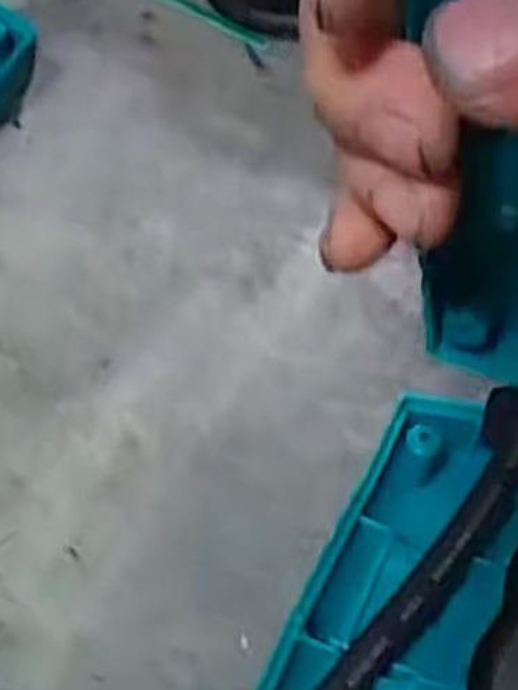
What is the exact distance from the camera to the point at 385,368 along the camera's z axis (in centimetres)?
26.9

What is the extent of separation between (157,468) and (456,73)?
0.434 feet

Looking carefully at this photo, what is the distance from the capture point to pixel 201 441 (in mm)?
254

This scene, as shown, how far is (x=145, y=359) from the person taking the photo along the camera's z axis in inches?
10.62

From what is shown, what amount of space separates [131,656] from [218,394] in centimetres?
6.9

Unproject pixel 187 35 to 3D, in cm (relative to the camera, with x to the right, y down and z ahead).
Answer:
(-2.1, -9.1, 35.2)

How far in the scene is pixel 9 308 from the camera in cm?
28.1

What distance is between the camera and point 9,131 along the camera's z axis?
32.4 centimetres

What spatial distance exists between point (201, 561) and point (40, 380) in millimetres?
63

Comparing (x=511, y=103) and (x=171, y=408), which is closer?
(x=511, y=103)

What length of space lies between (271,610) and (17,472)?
2.61 inches

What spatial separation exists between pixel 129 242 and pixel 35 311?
0.031 metres

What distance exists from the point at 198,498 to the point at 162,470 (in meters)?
0.012

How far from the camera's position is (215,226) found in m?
0.302

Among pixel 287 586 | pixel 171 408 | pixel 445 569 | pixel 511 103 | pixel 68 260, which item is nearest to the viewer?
pixel 511 103

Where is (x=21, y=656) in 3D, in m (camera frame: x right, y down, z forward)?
(-0.047, 0.062, 0.220)

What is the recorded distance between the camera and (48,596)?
0.751 feet

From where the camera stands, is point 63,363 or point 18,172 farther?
point 18,172

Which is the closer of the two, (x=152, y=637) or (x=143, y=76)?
(x=152, y=637)

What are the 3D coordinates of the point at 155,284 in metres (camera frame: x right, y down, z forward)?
(-0.026, -0.015, 0.286)

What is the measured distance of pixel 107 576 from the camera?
0.759 ft

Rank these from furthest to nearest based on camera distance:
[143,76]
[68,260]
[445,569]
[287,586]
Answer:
[143,76], [68,260], [287,586], [445,569]

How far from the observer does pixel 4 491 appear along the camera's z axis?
247mm
